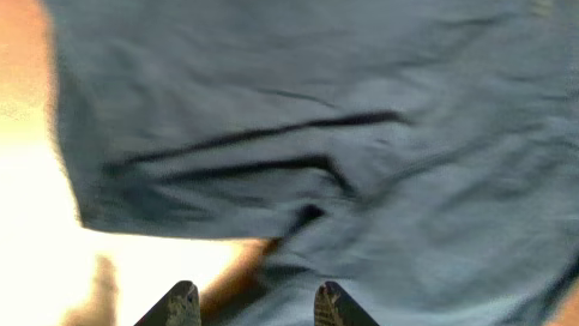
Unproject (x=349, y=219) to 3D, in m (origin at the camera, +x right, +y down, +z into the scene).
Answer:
(0.057, 0.055, 0.383)

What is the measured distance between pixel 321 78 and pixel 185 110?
125 mm

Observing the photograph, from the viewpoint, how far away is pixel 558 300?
1.646ft

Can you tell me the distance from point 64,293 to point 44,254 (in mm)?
40

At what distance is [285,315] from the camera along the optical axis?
376 millimetres

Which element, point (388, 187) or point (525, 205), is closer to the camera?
point (388, 187)

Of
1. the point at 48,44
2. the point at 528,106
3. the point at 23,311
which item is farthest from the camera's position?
the point at 528,106

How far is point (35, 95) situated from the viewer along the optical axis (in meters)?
0.29

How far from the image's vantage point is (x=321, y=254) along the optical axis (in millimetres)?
378

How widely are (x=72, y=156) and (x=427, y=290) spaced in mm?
378

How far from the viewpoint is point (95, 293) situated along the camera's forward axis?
0.34 meters

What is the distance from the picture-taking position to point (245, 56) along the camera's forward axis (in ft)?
1.08

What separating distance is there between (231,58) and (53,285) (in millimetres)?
257

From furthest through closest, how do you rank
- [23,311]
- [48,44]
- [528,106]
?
[528,106] > [23,311] > [48,44]

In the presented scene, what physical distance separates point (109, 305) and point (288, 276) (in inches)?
6.67

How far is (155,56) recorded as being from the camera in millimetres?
312

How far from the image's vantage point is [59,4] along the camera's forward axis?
28.5 cm

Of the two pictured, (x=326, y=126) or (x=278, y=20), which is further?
(x=326, y=126)

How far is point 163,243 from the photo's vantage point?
35.0 cm

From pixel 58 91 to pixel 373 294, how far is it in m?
0.35

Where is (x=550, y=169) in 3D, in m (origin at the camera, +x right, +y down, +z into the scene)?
(0.288, 0.007, 0.450)

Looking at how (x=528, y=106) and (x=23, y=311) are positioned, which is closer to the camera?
(x=23, y=311)

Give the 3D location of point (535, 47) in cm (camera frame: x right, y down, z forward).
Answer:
(24.7, -11.7, 41.0)
